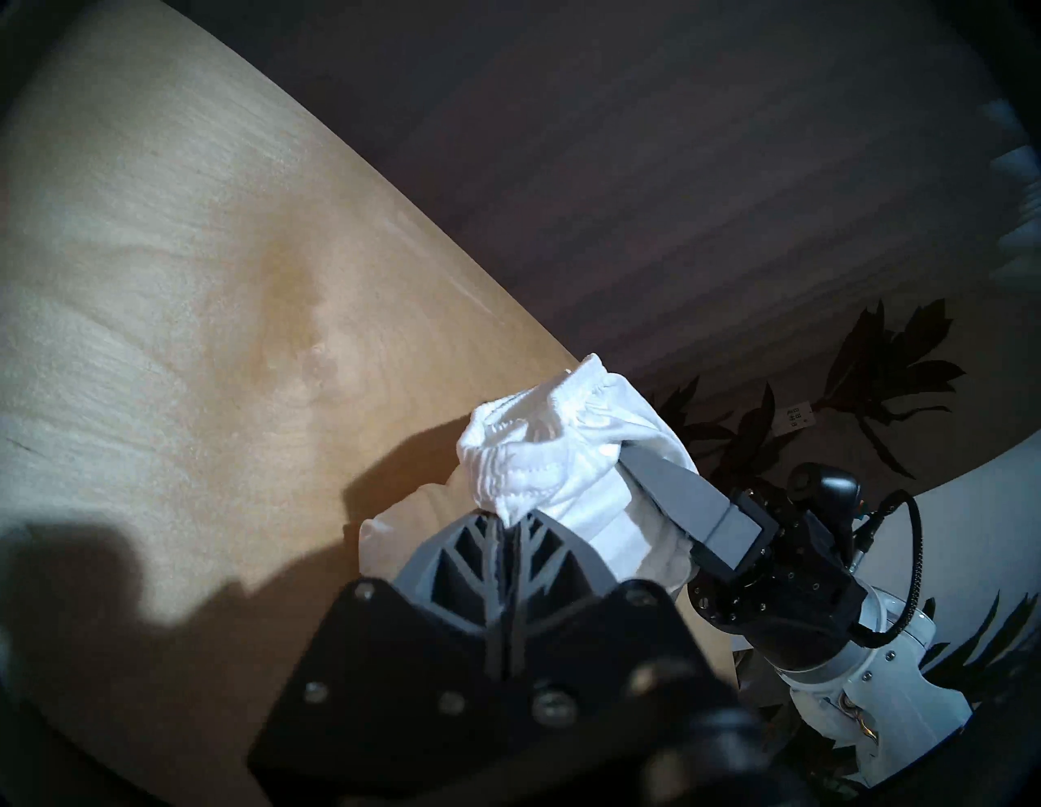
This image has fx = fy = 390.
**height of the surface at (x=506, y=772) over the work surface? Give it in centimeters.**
10.3

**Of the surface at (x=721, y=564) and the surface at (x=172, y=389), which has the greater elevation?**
surface at (x=721, y=564)

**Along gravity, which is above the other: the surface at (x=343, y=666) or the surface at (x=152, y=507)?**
surface at (x=343, y=666)

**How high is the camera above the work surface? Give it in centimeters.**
14.0

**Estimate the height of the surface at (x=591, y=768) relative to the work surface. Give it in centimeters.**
11.2

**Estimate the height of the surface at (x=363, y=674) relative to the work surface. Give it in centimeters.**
7.8

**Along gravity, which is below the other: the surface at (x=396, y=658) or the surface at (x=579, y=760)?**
surface at (x=396, y=658)

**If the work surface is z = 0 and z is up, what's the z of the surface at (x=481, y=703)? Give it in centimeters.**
9.6

